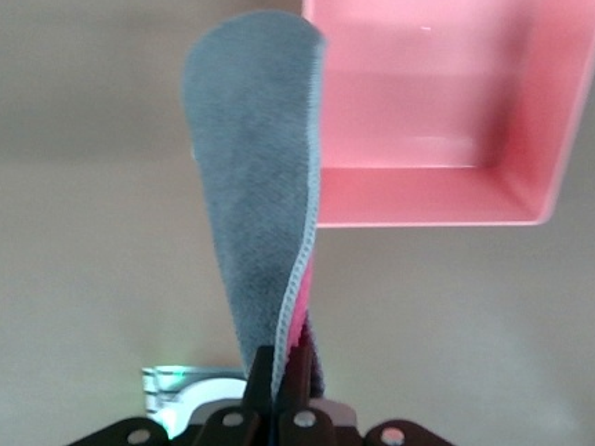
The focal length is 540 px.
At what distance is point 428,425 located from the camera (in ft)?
2.740

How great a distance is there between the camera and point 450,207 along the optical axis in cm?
51.9

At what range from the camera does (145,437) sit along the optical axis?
0.371 ft

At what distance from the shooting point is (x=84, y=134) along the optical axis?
1.785ft

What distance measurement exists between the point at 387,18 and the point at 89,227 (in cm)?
39.1

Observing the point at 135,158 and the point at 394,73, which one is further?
the point at 135,158

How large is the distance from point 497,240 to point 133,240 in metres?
0.431

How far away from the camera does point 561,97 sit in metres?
0.465

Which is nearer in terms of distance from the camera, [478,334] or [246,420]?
[246,420]

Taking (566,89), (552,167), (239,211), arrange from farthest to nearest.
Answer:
(552,167) → (566,89) → (239,211)

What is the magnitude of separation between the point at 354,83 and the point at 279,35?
1.161 ft

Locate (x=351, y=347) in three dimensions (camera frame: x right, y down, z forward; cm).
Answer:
(7.3, 16.6, 73.0)

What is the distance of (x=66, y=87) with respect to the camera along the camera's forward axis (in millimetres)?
517

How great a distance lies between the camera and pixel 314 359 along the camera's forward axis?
17.2 cm

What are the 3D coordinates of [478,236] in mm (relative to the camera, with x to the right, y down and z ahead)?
(218, 16, 637)

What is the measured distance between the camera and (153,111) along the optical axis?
53.4cm

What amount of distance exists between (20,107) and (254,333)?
47.2 centimetres

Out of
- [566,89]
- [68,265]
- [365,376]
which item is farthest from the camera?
[365,376]

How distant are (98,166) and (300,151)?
0.449m

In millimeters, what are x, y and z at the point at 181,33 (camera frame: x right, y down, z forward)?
(-108, -177, 492)

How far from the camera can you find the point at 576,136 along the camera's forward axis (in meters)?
0.567

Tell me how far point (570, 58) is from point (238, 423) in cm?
45.4

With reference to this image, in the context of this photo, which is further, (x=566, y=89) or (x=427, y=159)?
(x=427, y=159)
